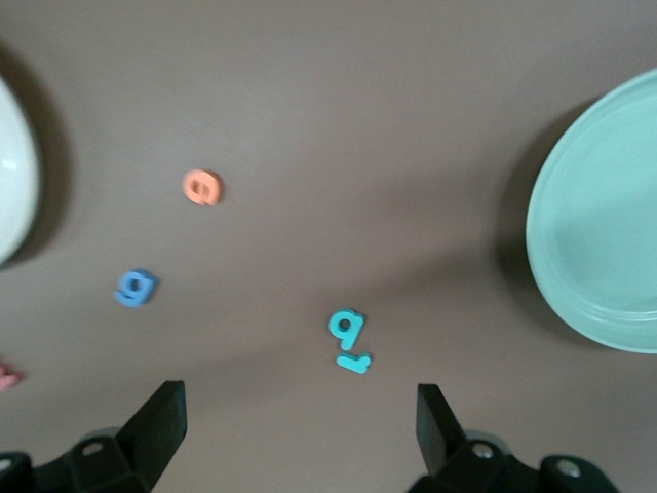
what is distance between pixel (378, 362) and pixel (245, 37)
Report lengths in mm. I'd say 271 mm.
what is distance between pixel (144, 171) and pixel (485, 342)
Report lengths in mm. I'd say 305 mm.
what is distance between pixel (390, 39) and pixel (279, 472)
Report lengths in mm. I'd say 380 mm.
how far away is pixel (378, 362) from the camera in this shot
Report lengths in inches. 13.2 in from the camera.
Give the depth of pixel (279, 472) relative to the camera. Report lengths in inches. I'd estimate 14.6 in.
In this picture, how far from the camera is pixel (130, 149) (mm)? Around 308 mm.
